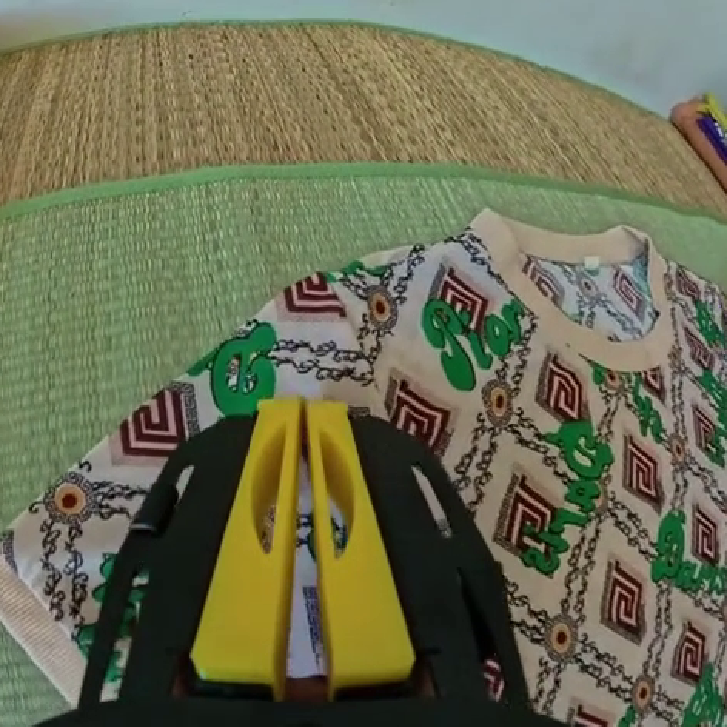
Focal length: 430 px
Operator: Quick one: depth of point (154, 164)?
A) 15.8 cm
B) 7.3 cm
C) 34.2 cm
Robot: C)
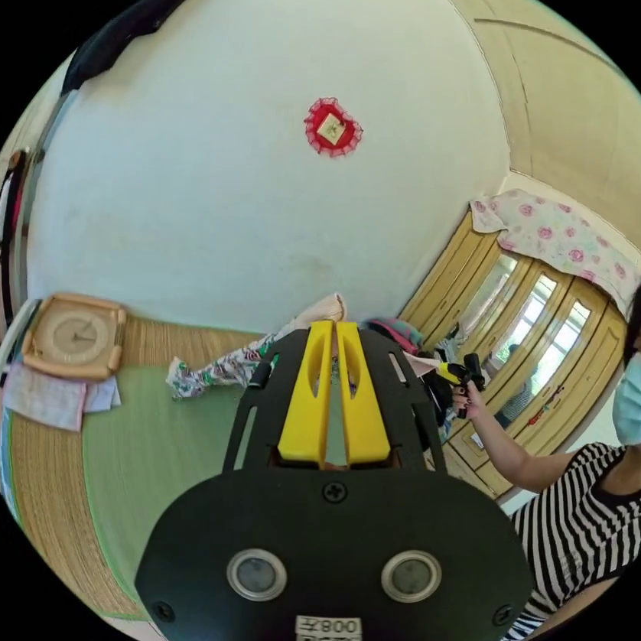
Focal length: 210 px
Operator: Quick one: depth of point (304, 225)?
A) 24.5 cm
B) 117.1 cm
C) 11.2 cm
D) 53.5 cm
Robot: B)
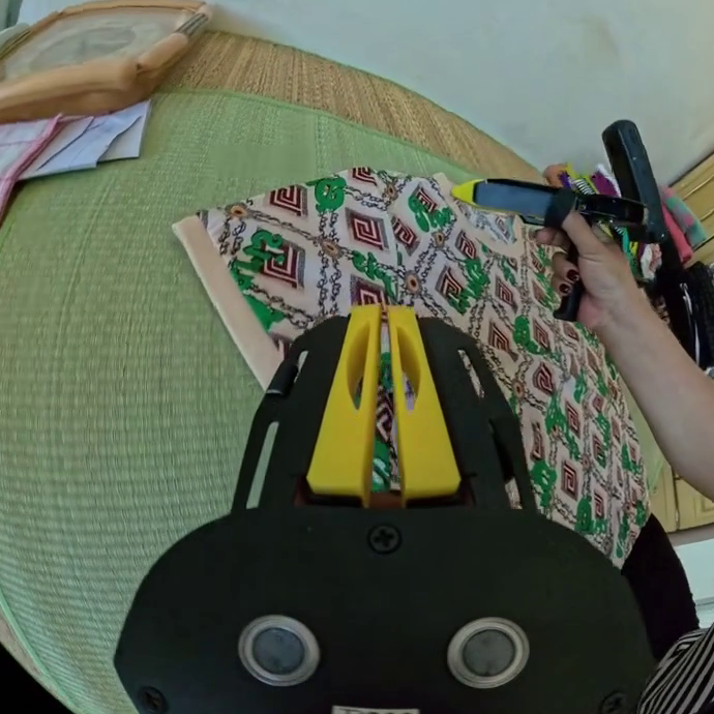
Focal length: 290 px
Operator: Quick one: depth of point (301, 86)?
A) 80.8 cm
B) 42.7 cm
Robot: B)
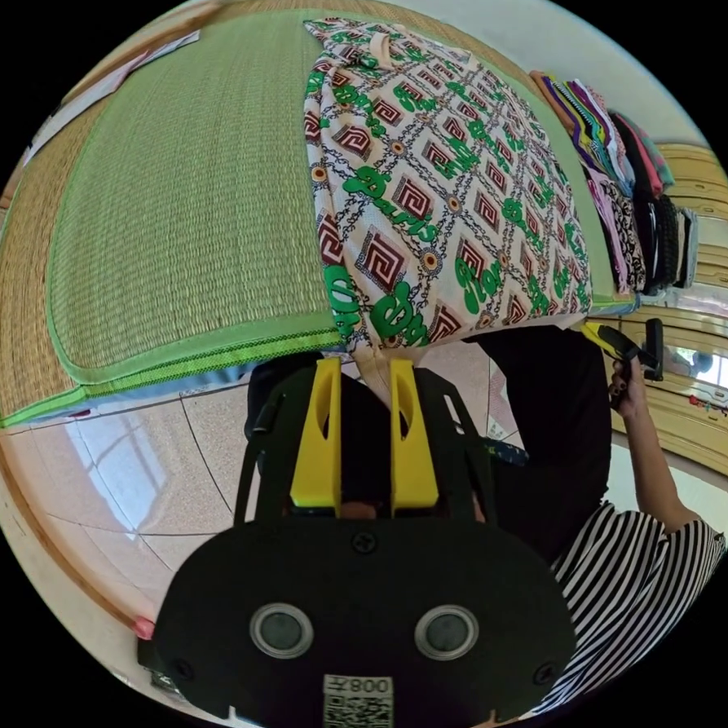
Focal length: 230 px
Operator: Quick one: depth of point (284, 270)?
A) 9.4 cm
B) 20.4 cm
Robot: B)
